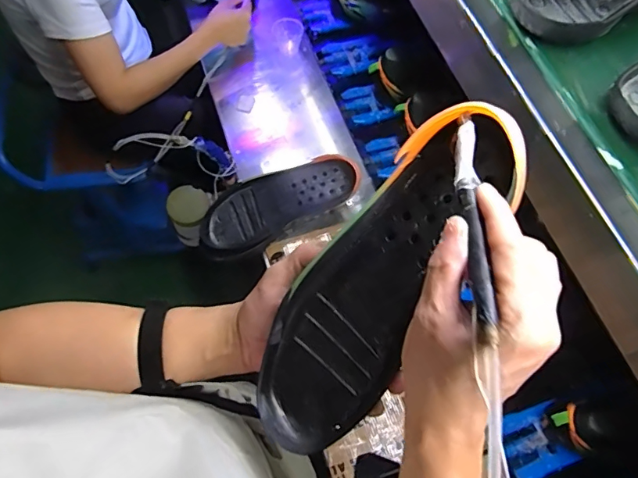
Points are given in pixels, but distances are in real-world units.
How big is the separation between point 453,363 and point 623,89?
38.7cm

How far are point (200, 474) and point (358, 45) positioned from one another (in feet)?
3.350

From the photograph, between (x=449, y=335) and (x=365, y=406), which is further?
(x=365, y=406)

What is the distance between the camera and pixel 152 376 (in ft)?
1.363

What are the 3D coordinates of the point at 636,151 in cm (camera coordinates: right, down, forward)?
(31.3, -8.6, 46.9)

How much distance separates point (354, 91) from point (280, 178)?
357mm

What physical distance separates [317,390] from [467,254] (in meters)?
0.167

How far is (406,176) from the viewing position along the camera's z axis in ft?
1.192

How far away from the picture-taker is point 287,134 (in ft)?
3.151

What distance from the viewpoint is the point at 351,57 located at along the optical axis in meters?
1.099

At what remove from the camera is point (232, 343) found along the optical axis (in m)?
0.413

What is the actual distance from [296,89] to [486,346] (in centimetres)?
86.8

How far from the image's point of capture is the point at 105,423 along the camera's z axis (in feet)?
0.988

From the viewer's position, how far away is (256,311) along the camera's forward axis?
1.303 ft

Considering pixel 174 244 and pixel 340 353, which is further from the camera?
pixel 174 244

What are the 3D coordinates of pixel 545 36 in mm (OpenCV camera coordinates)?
(243, -217, 509)

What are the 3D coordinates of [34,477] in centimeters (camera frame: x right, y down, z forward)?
(-14.3, 12.0, 23.9)

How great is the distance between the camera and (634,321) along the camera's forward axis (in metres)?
0.802

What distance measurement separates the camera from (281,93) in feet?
3.320

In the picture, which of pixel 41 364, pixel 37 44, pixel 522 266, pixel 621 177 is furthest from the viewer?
pixel 37 44

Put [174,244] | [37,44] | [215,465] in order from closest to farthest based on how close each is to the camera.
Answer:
[215,465], [37,44], [174,244]

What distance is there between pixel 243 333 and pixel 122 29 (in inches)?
35.51

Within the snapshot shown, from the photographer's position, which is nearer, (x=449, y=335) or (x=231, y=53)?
(x=449, y=335)
